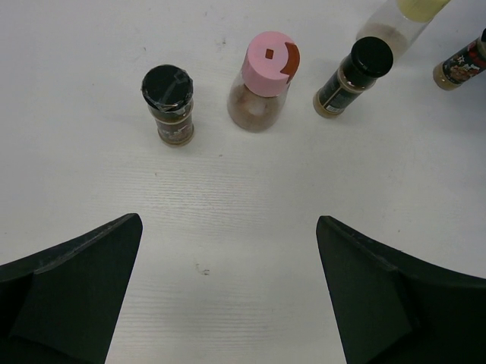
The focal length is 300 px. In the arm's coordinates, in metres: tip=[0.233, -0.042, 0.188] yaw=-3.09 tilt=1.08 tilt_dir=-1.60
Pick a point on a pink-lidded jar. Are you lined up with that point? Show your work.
Pink-lidded jar: at (257, 98)
Going straight down, the gripper lands at: (212, 232)
Gap right in the image: about 0.036 m
Gap up in the image: about 0.124 m
Image right, in the arm's axes = (cos(yaw), sin(yaw)) = (cos(-3.09), sin(-3.09)) = (-0.999, -0.052)
Image up, in the arm's axes = (-sin(yaw), cos(yaw)) = (0.052, -0.999)
Move = gap right * image right + gap up * image up = 0.036 * (-0.999, -0.052) + 0.124 * (0.052, -0.999) = (-0.030, -0.126) m
New position = tip + move = (0.233, -0.042) + (-0.030, -0.126) = (0.203, -0.168) m
Length of the move = sqrt((-0.030)^2 + (-0.126)^2) = 0.130 m
Lined up (within 0.02 m)? 0.130 >= 0.02, so no
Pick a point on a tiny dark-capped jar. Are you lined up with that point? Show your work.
Tiny dark-capped jar: at (168, 90)
Going straight down, the gripper lands at: (212, 232)
Gap right in the image: about -0.043 m
Gap up in the image: about 0.107 m
Image right, in the arm's axes = (cos(yaw), sin(yaw)) = (cos(-3.09), sin(-3.09)) = (-0.999, -0.052)
Image up, in the arm's axes = (-sin(yaw), cos(yaw)) = (0.052, -0.999)
Move = gap right * image right + gap up * image up = -0.043 * (-0.999, -0.052) + 0.107 * (0.052, -0.999) = (0.049, -0.105) m
New position = tip + move = (0.233, -0.042) + (0.049, -0.105) = (0.282, -0.147) m
Length of the move = sqrt(0.049^2 + (-0.105)^2) = 0.116 m
Lined up (within 0.02 m)? 0.116 >= 0.02, so no
